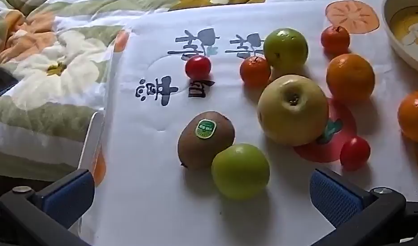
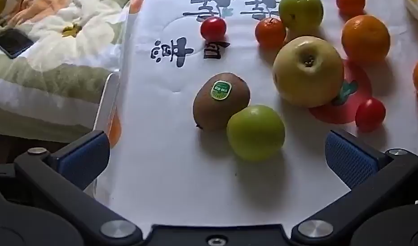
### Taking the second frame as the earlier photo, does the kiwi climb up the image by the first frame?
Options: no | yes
no

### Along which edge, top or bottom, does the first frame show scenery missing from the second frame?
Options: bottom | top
top

